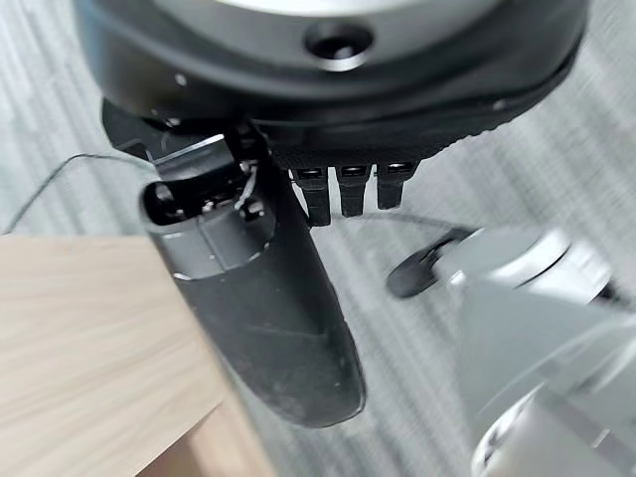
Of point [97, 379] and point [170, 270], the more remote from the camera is point [97, 379].
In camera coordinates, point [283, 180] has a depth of 0.078 metres.
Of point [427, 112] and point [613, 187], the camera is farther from point [613, 187].
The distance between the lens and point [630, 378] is 0.127 metres.
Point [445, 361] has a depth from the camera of 0.562 metres.
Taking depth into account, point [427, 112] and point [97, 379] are 0.516 metres apart.
